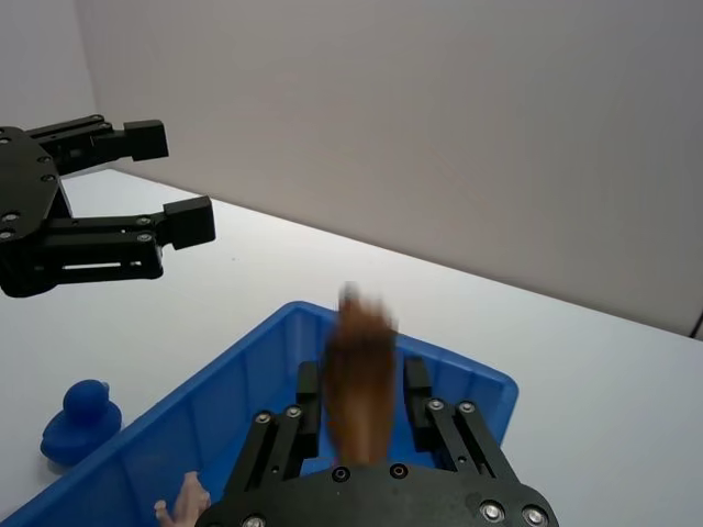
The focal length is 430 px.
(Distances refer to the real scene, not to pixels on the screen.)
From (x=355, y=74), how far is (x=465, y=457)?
466 millimetres

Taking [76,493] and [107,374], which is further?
[107,374]

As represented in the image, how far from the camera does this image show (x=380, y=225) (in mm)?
576

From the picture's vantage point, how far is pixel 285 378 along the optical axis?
34.8 cm

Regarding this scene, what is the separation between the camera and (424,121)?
0.485 meters

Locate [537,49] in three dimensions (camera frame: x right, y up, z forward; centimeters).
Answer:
(17.7, 20.3, 40.6)

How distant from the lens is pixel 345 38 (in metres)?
0.487

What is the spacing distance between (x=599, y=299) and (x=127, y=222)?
477 mm

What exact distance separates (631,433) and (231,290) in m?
0.395

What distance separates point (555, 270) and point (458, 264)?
111 millimetres

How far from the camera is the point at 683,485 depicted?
29.1 cm

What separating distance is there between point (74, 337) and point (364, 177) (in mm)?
365

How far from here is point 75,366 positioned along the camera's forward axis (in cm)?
37.9

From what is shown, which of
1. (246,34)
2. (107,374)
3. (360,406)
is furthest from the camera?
(246,34)

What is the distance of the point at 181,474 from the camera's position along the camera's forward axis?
26.3cm

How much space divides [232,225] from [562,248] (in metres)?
0.427

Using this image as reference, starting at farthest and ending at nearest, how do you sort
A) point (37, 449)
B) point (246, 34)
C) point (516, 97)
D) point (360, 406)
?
1. point (246, 34)
2. point (516, 97)
3. point (37, 449)
4. point (360, 406)

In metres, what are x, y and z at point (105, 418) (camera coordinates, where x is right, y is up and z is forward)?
(-0.171, -0.109, 0.301)

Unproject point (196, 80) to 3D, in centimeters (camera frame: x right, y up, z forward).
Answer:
(-22.0, 26.3, 61.5)

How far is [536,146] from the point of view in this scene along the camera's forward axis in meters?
0.441

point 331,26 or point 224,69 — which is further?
point 224,69

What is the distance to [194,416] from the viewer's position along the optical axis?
0.263 m

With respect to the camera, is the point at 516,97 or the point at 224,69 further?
the point at 224,69
